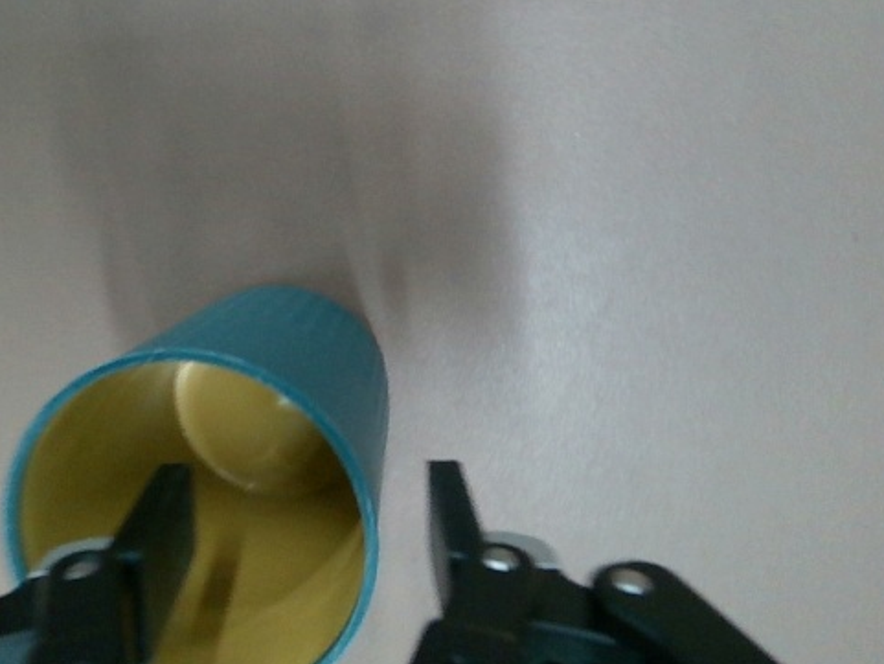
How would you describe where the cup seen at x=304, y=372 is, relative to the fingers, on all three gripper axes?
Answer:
0.0 cm left; 3.3 cm up; 1.0 cm back.
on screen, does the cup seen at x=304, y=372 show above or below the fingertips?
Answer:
Above.
